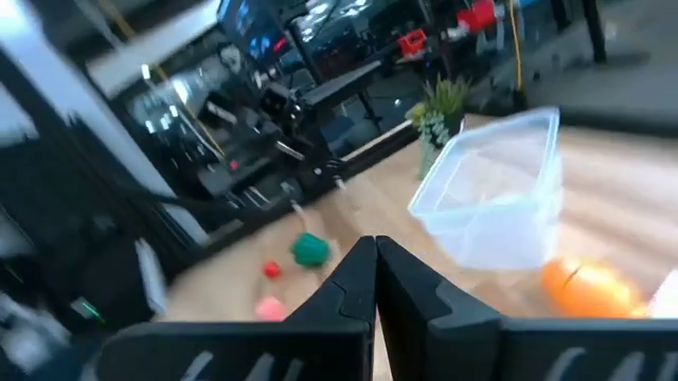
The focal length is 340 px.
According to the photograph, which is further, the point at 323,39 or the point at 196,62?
the point at 323,39

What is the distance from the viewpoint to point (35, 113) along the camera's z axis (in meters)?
0.605

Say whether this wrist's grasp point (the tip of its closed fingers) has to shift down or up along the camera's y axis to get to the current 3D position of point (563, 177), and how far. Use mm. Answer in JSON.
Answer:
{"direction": "up", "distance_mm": 35}

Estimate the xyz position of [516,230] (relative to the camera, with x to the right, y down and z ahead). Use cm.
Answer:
(13.8, 3.1, 27.8)

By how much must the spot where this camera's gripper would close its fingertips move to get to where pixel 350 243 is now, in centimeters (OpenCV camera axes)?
(-0.4, 5.8, 39.7)

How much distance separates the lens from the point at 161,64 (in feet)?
9.781

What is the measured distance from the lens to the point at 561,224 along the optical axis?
0.332m

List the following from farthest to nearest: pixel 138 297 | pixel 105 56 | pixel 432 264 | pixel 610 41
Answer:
1. pixel 610 41
2. pixel 105 56
3. pixel 138 297
4. pixel 432 264

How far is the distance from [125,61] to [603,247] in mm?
3564

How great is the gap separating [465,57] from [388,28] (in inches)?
34.60

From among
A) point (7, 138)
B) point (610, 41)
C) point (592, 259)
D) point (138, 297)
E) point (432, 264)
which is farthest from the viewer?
point (610, 41)

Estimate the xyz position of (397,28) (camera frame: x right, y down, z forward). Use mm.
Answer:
(554, -1745, 3664)

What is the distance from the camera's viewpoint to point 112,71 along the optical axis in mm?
2930

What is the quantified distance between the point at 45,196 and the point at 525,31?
15.833ft

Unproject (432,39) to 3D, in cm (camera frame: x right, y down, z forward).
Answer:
(68.1, -119.0, 269.0)

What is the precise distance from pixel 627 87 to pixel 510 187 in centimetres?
260.0

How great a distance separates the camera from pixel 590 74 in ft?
9.091

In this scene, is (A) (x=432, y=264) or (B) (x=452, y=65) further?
(B) (x=452, y=65)

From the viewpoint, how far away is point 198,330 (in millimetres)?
35

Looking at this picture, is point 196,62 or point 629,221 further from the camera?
point 196,62

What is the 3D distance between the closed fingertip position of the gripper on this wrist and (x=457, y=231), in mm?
216

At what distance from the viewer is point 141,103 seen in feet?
10.046

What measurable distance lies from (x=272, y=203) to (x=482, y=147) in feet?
1.632

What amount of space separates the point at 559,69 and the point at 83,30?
4.176 metres

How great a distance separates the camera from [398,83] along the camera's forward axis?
358.6cm

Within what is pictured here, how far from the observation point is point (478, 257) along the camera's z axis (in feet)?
1.064

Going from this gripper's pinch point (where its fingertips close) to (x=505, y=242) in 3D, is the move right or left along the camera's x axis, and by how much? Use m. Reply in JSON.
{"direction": "right", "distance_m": 0.127}
